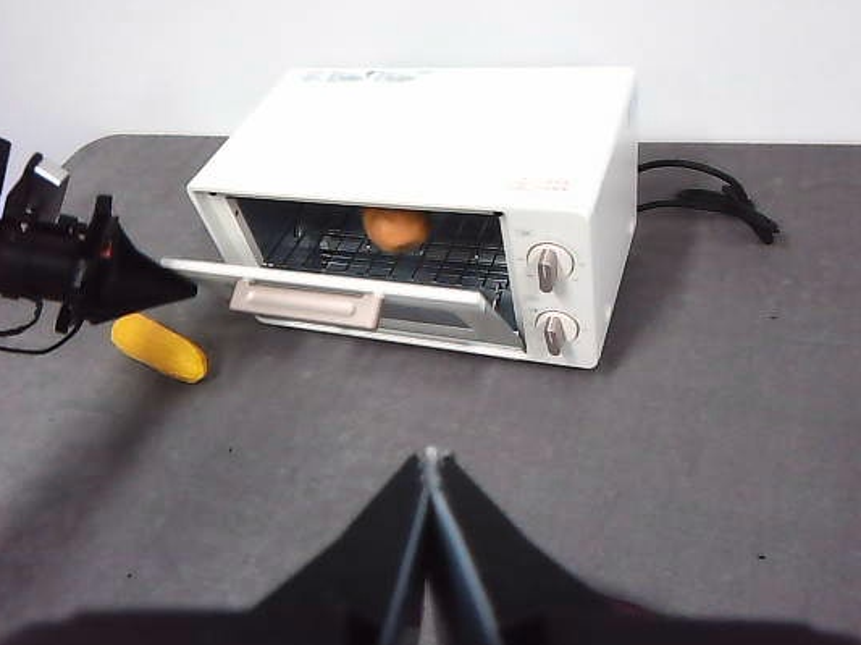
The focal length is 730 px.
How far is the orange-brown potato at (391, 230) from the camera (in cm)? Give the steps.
Physical size ≈ 5.6 cm
Opposite edges: (366, 229), (429, 233)
Size in pixels = √((429 − 366)² + (233 − 229)²) = 63 px
Distance from the camera = focal length × physical size ÷ size in pixels = 730 × 5.6 ÷ 63 = 64.9 cm
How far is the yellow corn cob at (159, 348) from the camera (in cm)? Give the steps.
Physical size ≈ 4.1 cm
Opposite edges: (150, 366), (170, 330)
Size in pixels = √((170 − 150)² + (366 − 330)²) = 41 px
Distance from the camera = focal length × physical size ÷ size in pixels = 730 × 4.1 ÷ 41 = 73.0 cm
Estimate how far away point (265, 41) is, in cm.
96.8
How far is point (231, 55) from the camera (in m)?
1.002
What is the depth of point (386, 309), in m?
0.655
